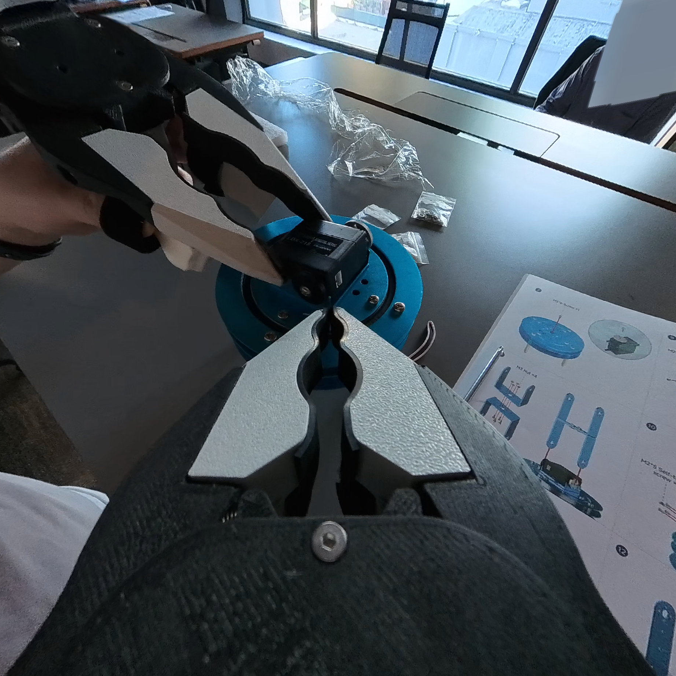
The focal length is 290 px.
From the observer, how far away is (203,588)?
0.04 metres

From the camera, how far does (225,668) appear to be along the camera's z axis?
0.04 meters

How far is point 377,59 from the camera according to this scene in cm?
223.0

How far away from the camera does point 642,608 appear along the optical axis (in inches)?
5.77

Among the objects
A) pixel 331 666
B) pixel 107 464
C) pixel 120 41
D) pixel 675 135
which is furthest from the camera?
pixel 675 135

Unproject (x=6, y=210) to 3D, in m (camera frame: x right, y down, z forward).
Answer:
(-0.179, -0.069, 0.157)

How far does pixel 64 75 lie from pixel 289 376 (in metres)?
0.17

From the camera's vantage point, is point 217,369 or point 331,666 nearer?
point 331,666

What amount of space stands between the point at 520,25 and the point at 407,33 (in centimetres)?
120.8

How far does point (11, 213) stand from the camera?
0.16m

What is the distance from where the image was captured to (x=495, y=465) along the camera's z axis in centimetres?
6.7

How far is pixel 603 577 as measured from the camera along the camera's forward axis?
0.507 feet

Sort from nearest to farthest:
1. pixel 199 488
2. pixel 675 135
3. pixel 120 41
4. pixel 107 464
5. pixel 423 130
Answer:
pixel 199 488, pixel 120 41, pixel 107 464, pixel 423 130, pixel 675 135

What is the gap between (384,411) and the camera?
0.08 m

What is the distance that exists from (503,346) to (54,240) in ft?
1.08

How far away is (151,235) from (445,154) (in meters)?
0.41

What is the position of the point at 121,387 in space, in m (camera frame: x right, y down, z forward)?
(-0.156, 0.036, 0.211)

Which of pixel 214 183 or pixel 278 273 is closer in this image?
pixel 278 273

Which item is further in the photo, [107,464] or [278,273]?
[107,464]

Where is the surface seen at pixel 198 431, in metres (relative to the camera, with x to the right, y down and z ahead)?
(-0.035, 0.024, 0.074)

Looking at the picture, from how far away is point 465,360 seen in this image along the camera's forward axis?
0.23 meters

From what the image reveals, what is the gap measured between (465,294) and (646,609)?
8.52 inches
